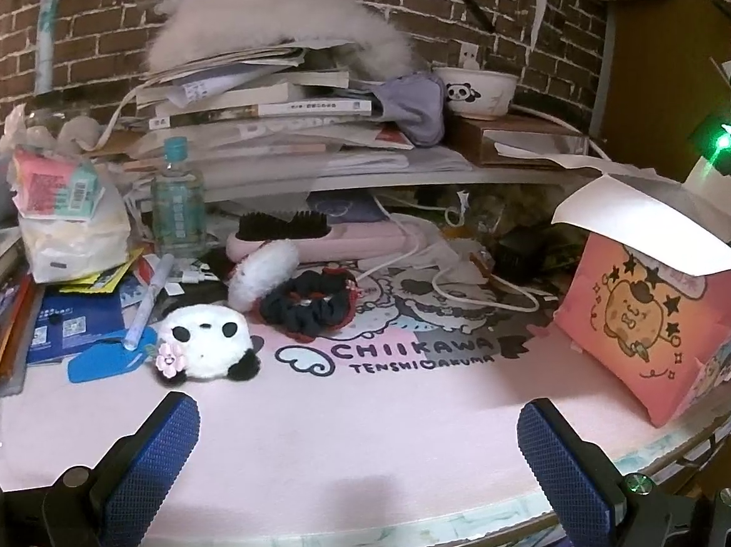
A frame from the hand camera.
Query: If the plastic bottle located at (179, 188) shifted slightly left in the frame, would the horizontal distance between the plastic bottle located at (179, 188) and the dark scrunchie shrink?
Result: No
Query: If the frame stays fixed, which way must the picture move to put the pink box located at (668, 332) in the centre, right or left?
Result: Left
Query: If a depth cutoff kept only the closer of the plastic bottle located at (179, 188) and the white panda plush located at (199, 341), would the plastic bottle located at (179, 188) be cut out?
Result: Yes
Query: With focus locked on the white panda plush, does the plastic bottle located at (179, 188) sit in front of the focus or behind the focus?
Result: Behind the focus
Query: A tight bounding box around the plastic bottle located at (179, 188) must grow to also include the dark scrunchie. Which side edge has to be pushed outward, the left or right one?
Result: Right
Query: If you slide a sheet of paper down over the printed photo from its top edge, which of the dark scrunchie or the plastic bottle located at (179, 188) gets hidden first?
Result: The plastic bottle
